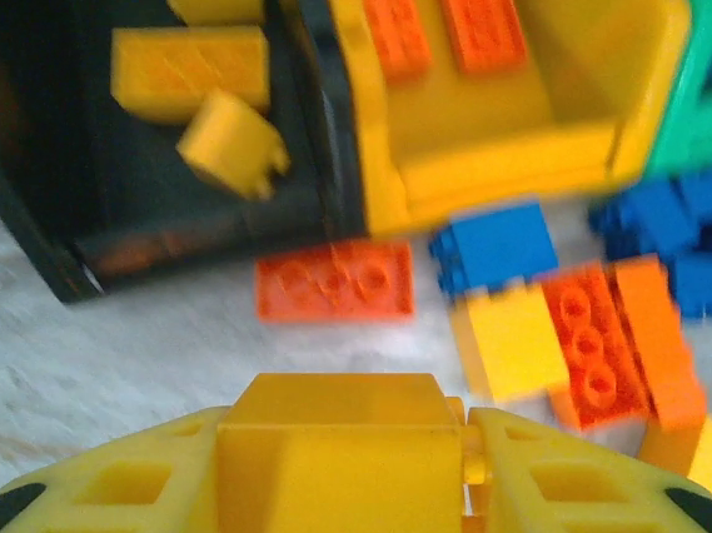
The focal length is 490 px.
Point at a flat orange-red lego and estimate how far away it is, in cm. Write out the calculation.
Location: (334, 280)
Endpoints: (257, 285), (412, 279)
Size in pixels = √((412 − 257)² + (285 − 279)²) = 155 px
Actual size ≈ 6.3 cm
Distance = focal length × actual size ÷ size in pixels = 490 × 6.3 ÷ 155 = 19.9 cm
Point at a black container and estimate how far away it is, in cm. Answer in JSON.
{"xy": [14, 202], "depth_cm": 15.5}
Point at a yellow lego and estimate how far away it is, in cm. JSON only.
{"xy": [339, 433], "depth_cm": 7.5}
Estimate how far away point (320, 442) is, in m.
0.075
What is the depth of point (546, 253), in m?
0.197
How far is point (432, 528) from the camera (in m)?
0.075
